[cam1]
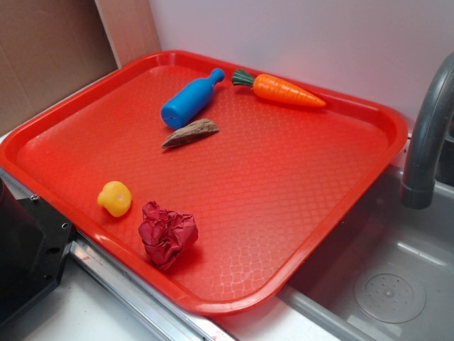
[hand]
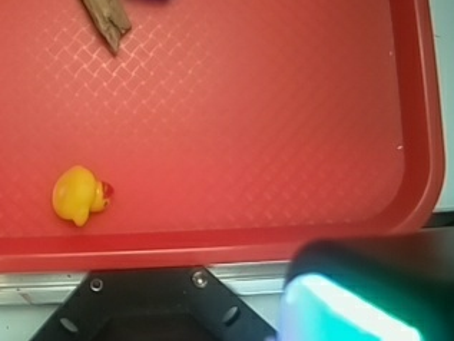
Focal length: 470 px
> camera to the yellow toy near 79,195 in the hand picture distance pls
approximately 242 mm
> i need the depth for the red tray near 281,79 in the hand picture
approximately 285 mm
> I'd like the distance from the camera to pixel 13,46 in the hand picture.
approximately 249 mm
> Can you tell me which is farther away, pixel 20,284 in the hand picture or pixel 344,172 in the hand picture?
pixel 344,172 in the hand picture
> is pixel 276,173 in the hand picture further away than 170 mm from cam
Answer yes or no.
yes
